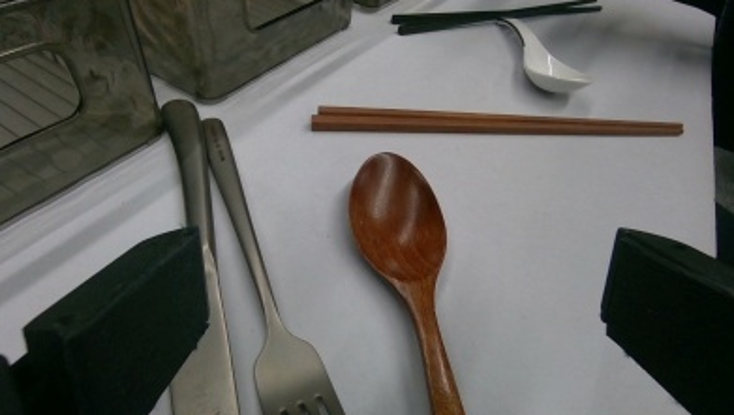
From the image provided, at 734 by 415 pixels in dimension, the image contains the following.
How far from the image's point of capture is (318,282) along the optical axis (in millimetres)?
164

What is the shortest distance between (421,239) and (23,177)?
0.161 meters

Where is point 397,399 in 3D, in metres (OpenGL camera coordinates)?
(0.010, -0.065, -0.137)

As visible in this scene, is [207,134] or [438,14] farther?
[438,14]

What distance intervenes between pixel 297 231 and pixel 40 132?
4.20 inches

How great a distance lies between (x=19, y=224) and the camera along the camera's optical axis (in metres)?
0.164

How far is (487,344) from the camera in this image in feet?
0.507

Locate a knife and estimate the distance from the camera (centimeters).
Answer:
[222,361], 13.7 centimeters

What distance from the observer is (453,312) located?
0.532 ft

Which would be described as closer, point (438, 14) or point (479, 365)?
point (479, 365)

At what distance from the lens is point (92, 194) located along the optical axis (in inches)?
7.05

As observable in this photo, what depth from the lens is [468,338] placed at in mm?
155

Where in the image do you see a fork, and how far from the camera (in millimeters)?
[291,365], 139 millimeters

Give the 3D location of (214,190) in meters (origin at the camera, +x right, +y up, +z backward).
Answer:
(-0.071, 0.008, -0.189)

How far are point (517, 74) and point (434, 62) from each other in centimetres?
6.3

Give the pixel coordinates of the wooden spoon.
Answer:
[402,243]

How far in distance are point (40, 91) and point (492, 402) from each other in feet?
0.834

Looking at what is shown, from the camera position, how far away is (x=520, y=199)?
212 mm

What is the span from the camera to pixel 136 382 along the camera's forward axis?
65 mm

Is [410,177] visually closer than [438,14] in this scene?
Yes
